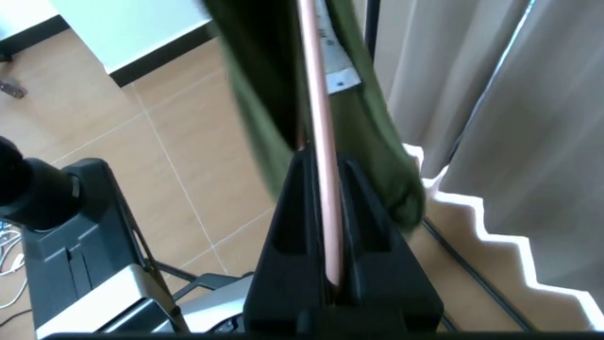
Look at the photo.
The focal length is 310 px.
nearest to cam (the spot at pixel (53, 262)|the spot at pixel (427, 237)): spot at pixel (53, 262)
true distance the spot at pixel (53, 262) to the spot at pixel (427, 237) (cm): 97
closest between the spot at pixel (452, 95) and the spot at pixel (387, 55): spot at pixel (452, 95)
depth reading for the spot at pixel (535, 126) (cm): 66
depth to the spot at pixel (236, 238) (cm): 113
